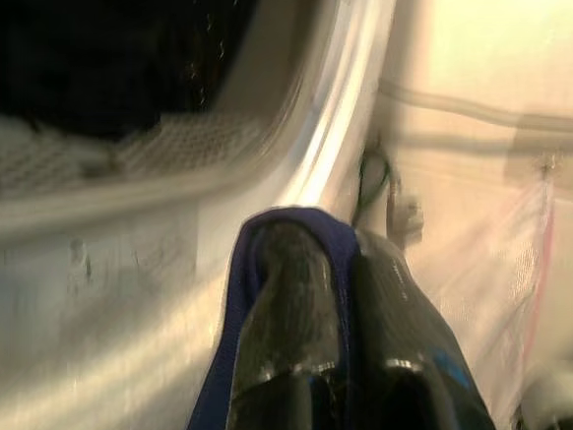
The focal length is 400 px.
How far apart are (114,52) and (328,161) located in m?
0.174

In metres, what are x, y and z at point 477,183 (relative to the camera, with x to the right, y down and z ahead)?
(0.219, -0.036, 0.456)

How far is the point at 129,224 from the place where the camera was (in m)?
0.190

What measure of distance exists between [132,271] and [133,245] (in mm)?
14

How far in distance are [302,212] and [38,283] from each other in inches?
5.00

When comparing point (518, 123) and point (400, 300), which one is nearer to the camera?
point (400, 300)

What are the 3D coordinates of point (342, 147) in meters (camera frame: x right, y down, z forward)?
(0.047, -0.057, 0.336)

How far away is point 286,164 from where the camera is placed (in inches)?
12.05

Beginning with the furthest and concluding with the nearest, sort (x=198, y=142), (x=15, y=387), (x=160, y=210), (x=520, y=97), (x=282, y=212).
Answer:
(x=520, y=97)
(x=198, y=142)
(x=160, y=210)
(x=15, y=387)
(x=282, y=212)

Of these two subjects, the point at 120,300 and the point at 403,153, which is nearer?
the point at 120,300

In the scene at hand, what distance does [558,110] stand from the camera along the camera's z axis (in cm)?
41.5

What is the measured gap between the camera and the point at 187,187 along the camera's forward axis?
233 millimetres

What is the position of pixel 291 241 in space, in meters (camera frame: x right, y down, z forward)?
(0.001, 0.005, 0.075)

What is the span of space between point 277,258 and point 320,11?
0.929 ft

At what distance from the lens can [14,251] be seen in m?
0.147

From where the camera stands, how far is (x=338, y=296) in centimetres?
6.7

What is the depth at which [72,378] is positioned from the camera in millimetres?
180

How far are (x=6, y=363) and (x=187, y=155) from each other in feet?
0.480

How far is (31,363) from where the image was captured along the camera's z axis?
164 mm

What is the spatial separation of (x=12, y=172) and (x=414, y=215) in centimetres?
41.5

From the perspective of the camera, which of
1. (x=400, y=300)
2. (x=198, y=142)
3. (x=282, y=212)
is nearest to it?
(x=400, y=300)

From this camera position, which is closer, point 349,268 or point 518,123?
point 349,268

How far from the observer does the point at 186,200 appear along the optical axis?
0.732 ft
